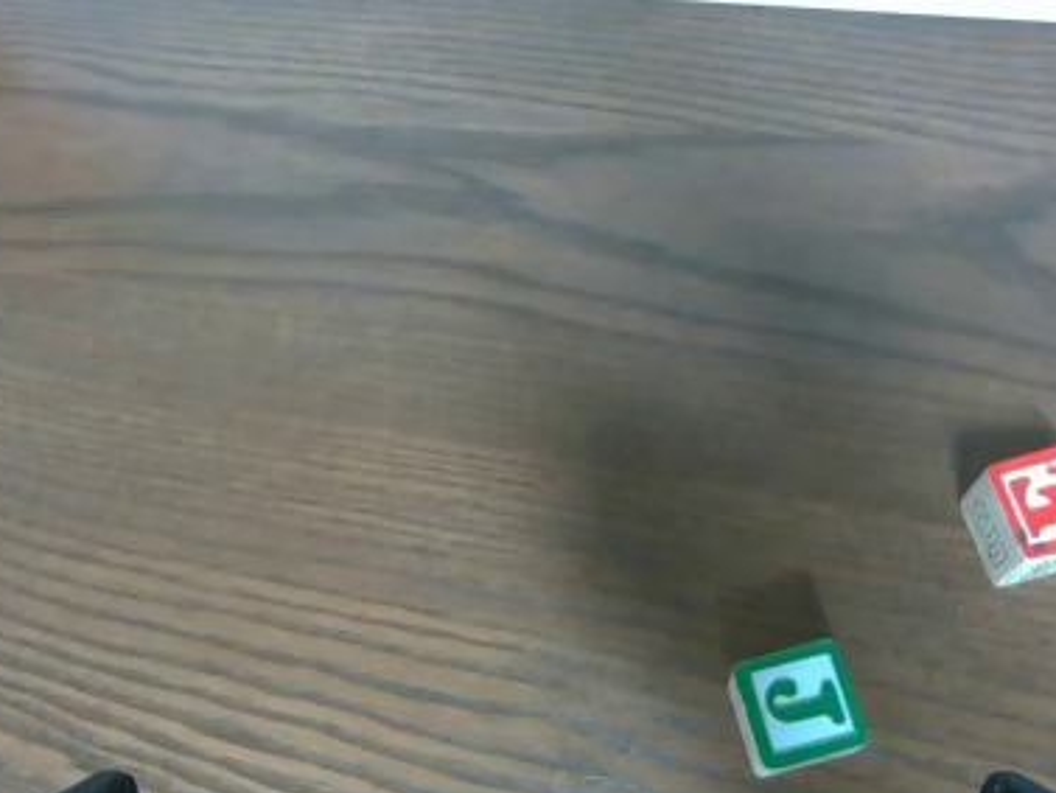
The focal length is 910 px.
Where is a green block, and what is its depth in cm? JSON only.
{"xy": [799, 713], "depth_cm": 24.7}
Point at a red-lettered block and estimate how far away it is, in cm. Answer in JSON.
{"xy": [1040, 505], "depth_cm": 25.6}
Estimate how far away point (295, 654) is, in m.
0.31
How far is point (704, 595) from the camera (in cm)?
29.2
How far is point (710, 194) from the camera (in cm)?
34.3
